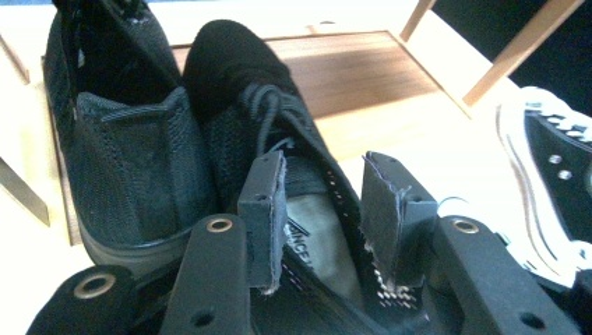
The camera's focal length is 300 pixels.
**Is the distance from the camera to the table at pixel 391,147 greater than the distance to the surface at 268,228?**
Yes

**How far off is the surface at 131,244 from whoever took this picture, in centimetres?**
15.5 centimetres

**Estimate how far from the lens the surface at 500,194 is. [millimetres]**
325 millimetres

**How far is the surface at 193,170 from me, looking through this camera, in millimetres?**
158 millimetres

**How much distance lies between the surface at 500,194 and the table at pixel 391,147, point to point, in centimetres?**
13.1 centimetres

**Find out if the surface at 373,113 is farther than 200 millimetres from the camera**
Yes

